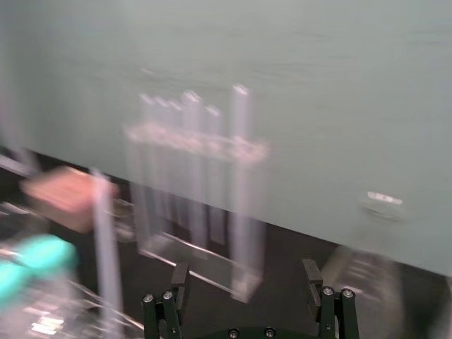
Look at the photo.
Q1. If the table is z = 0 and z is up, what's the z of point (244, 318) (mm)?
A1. Its height is 0mm.

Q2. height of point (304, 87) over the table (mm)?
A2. Its height is 180mm.

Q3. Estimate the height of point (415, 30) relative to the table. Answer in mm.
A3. It's 294mm up.

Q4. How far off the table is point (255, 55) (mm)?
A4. Its height is 240mm.

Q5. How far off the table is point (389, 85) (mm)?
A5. Its height is 199mm.

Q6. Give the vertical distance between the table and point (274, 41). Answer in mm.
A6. It's 270mm up.

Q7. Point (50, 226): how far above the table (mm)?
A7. It's 0mm up.

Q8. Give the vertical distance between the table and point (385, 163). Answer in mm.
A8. It's 41mm up.

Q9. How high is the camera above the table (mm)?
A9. The camera is at 282mm.

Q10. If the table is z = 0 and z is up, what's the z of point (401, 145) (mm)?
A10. Its height is 84mm.

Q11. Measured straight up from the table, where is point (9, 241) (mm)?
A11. Its height is 81mm.

